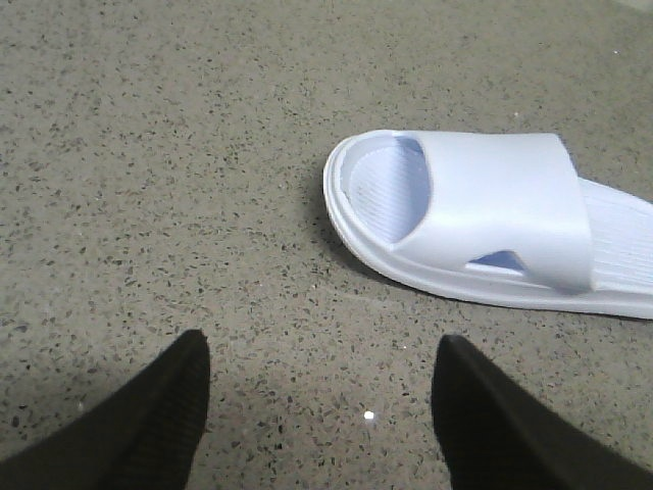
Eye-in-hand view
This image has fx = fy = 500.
[request] Less than 40 centimeters between the lens and point [628, 378]? Yes or no?
[reply] Yes.
[request] What's the additional depth of point [247, 191] compared with point [109, 231] (centimeters)?
[reply] 3.6 centimeters.
[request] Guess how far point [518, 349] is from the lens. Use centimeters.
[reply] 26.3 centimeters.
[request] Estimate the distance between the camera and point [124, 195]. Use centimeters.
[reply] 23.9 centimeters.
[request] Are the camera and point [348, 237] more than 41 centimeters apart? Yes or no?
[reply] No.
[request] Taking depth into account, what's the distance between point [132, 149] and point [348, 237] (centimeters)?
[reply] 11.8 centimeters.
[request] depth of point [132, 149]
Use centimeters.
[reply] 25.4 centimeters.
